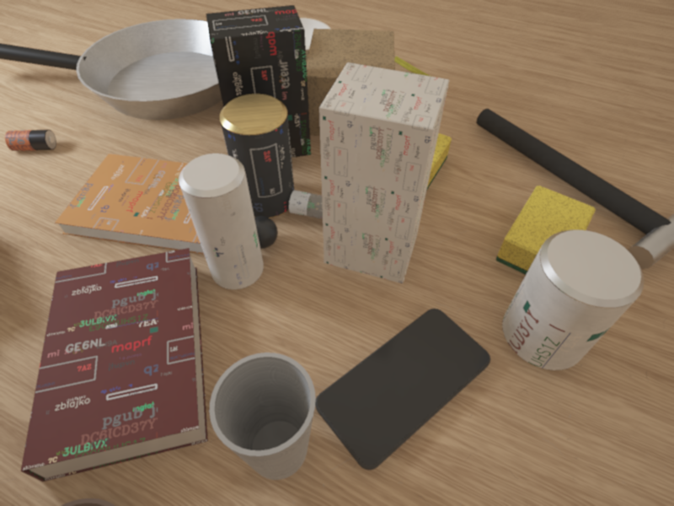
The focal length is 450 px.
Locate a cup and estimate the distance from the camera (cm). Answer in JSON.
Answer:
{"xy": [265, 412], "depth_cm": 35.4}

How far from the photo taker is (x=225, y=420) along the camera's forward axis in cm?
29.8

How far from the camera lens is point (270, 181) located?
474 millimetres

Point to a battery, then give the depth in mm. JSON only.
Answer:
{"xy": [30, 140], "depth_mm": 576}

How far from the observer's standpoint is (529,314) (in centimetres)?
37.1

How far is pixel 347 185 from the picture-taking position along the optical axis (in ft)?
1.256

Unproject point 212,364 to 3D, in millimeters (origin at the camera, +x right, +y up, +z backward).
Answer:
(-111, -100, -405)

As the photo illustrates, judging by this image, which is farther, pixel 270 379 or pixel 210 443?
pixel 210 443

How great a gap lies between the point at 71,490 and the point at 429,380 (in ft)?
0.954

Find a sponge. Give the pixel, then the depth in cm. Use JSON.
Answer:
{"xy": [540, 225], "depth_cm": 46.4}

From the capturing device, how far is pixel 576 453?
0.358 m

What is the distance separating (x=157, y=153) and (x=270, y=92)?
188 mm

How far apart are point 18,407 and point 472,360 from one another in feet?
1.272

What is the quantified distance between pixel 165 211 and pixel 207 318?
0.142m

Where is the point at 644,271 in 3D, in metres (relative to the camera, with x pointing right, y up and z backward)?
(0.321, -0.019, -0.473)

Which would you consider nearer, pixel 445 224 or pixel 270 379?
pixel 270 379

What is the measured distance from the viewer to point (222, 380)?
0.291 meters

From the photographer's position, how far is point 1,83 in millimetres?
700

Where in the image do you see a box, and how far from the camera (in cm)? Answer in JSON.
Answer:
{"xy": [377, 166], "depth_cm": 35.8}

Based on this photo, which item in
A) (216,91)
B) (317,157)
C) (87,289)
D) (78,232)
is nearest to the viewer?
(87,289)

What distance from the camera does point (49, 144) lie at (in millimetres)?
585
